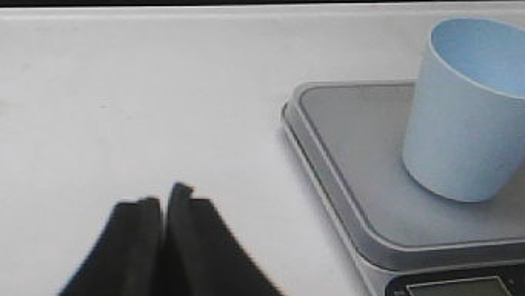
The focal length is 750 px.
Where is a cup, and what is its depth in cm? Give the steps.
Pixel: (490, 71)
Endpoints: (437, 193), (519, 28)
Size in the image = √((519 - 437)² + (193 - 28)²) = 184 px
Real size ≈ 10.4 cm
Depth = focal length · real size / size in the image = 750 · 10.4 / 184 = 42.4 cm
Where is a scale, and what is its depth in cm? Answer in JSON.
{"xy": [504, 278], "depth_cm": 40.6}
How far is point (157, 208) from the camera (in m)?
0.125
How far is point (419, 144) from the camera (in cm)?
42.4
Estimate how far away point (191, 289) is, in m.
0.090
